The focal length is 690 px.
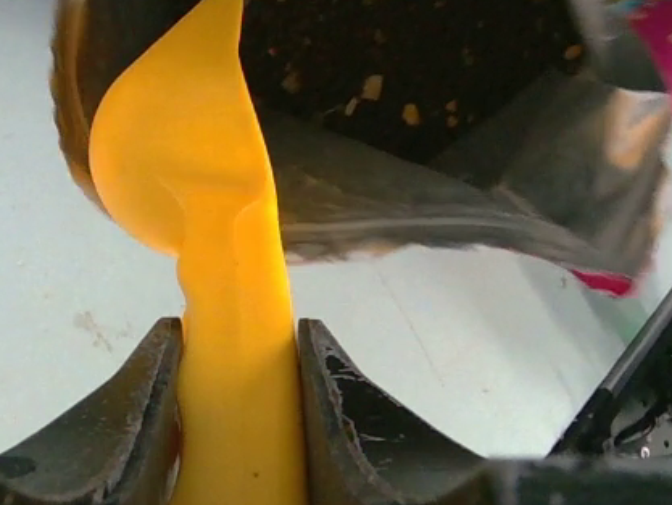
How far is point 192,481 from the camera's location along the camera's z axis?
103mm

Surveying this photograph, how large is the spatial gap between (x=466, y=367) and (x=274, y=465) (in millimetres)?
395

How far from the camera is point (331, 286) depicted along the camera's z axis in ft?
1.416

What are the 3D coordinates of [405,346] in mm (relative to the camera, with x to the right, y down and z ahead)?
(43, 61, 458)

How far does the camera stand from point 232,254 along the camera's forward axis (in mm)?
139

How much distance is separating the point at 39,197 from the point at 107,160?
7.61 inches

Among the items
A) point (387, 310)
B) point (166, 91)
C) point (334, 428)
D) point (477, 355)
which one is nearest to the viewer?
point (334, 428)

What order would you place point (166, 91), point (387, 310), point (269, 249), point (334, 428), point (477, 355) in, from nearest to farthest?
point (334, 428), point (269, 249), point (166, 91), point (387, 310), point (477, 355)

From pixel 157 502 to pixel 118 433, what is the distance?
0.053 feet

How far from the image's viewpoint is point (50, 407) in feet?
1.062

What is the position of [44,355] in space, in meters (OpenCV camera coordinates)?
(-0.144, 0.051, 0.326)

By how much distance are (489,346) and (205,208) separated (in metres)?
0.382

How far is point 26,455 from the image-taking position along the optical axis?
0.243ft

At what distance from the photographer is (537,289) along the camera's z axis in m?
0.540

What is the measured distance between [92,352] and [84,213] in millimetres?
72

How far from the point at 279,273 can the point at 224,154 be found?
0.037m

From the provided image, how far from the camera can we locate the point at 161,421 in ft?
0.314

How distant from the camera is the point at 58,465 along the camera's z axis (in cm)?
7.0

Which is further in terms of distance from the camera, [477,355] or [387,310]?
[477,355]

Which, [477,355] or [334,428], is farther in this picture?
[477,355]

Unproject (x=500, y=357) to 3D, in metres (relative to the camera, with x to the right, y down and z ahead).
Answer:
(0.114, 0.074, 0.506)

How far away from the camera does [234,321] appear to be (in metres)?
0.126

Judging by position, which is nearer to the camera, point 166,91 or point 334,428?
point 334,428
